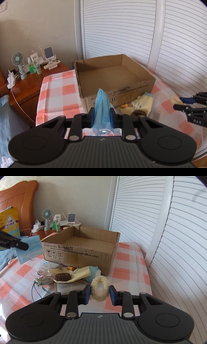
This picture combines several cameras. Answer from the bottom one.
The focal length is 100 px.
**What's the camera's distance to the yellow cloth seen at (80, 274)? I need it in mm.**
Looks like 239 mm.

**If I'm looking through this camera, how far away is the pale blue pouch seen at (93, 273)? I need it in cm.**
I'd estimate 24.8 cm.

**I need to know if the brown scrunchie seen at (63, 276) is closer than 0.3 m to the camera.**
Yes

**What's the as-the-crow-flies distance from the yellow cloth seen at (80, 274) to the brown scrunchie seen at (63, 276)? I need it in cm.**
The distance is about 4.4 cm.

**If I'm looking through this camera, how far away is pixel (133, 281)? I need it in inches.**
About 11.2 in from the camera.

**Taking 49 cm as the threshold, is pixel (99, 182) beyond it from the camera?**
Yes

